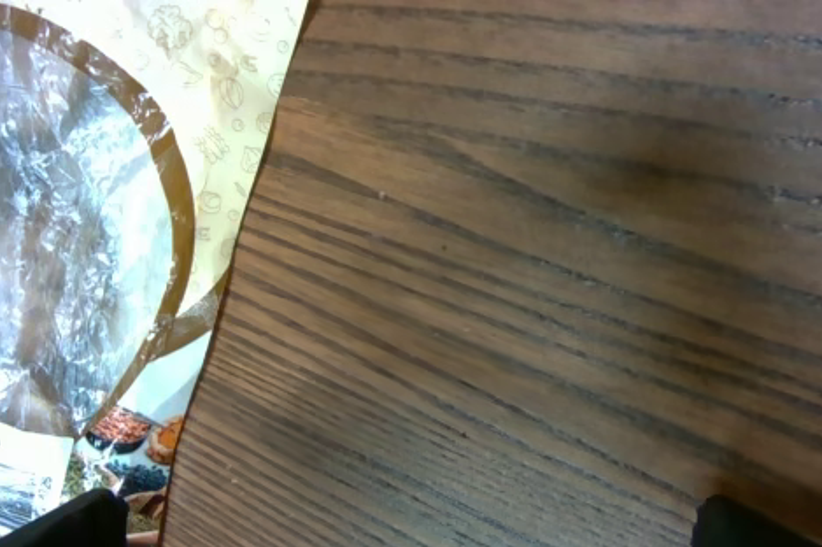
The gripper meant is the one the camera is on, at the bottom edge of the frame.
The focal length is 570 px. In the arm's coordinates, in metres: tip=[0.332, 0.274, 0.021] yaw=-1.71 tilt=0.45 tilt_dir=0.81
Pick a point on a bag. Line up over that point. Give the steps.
Bag: pixel (70, 114)
Going straight down, the gripper lands at: (473, 453)
Error right in the image ≈ -0.083 m
Error up in the image ≈ 0.071 m
Image right, in the arm's axes = (cos(yaw), sin(yaw)) = (cos(-1.71), sin(-1.71)) = (-0.139, -0.990)
Image up, in the arm's axes = (-sin(yaw), cos(yaw)) = (0.990, -0.139)
Move = error right · image right + error up · image up = -0.083 · (-0.139, -0.990) + 0.071 · (0.990, -0.139) = (0.082, 0.072) m
Target = tip + move = (0.332, 0.274) + (0.082, 0.072) = (0.414, 0.346) m
Distance to move = √(0.082² + 0.072²) = 0.109 m
Already lined up (within 0.02 m)? 0.109 ≥ 0.02, so no
